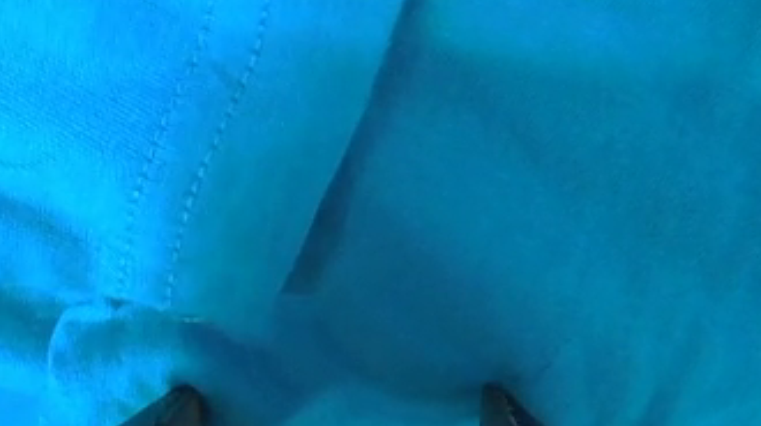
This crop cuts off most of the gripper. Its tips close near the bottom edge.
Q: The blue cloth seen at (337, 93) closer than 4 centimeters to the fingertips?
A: No
